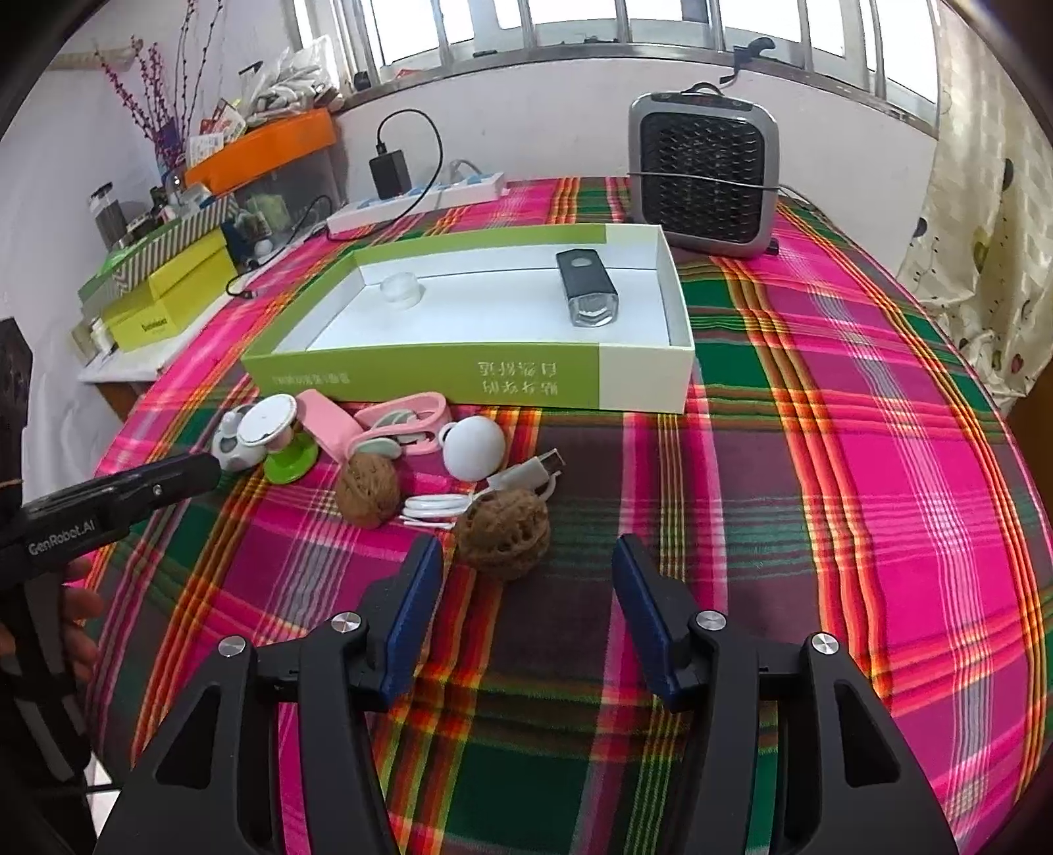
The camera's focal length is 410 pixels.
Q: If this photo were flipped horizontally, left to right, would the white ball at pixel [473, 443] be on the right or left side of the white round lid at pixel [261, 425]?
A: left
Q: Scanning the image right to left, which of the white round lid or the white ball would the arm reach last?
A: the white round lid
